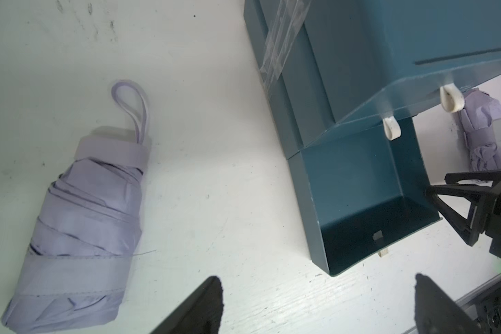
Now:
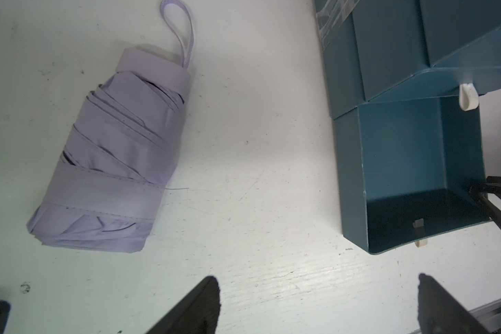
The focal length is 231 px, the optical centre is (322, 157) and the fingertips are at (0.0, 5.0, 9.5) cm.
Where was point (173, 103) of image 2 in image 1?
[131, 178]
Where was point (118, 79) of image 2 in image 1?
[76, 167]
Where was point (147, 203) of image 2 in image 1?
[115, 274]
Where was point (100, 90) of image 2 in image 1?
[60, 181]
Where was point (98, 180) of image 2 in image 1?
[66, 264]
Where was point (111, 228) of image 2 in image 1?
[82, 306]
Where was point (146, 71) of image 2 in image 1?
[103, 154]
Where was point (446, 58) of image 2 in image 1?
[347, 116]
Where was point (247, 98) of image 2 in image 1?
[203, 156]
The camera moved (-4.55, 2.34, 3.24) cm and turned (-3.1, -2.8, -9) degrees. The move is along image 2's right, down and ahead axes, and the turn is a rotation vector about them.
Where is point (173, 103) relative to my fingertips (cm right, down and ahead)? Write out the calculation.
Same point in image 1: (131, 178)
Lens distortion: small, but non-square pixels can throw off triangulation
Estimated depth ~ 21.2 cm
Right of the camera ~ -13.7 cm
Down from the camera ~ -4.6 cm
Offset = (right, down, depth) - fingertips = (-13.7, -4.6, 21.2) - (0.0, 5.0, 9.5) = (-13.7, -9.6, 11.7) cm
Between the fingers? no
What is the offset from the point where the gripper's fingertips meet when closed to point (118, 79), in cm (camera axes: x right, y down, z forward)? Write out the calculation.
Same point in image 1: (76, 167)
Lens distortion: small, but non-square pixels can throw off triangulation
Estimated depth ~ 19.2 cm
Right of the camera ~ -17.0 cm
Down from the camera ~ -6.1 cm
Offset = (right, down, depth) - fingertips = (-17.0, -6.1, 19.2) - (0.0, 5.0, 9.5) = (-17.0, -11.1, 9.7) cm
Between the fingers? no
